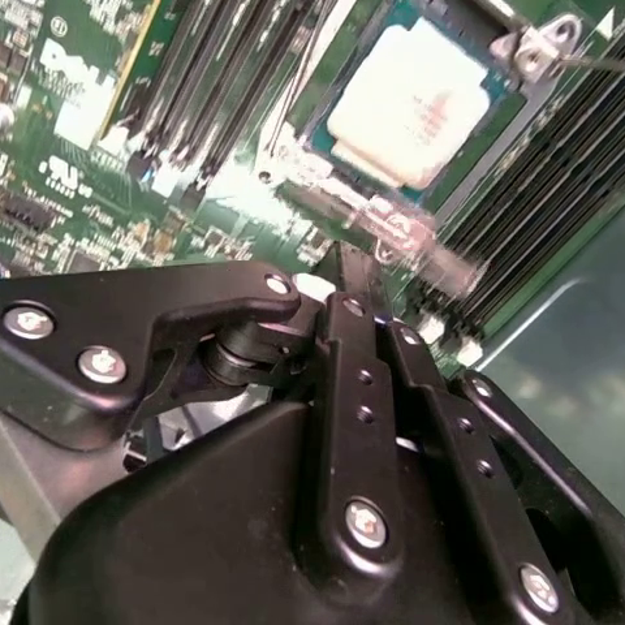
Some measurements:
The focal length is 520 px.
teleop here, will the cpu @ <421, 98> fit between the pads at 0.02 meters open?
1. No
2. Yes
1

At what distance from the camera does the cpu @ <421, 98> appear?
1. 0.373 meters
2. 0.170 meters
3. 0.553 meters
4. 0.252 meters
2

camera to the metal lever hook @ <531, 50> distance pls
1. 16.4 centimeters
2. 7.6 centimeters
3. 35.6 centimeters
1

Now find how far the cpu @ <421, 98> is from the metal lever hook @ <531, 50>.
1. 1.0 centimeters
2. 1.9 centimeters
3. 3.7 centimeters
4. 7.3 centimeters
3

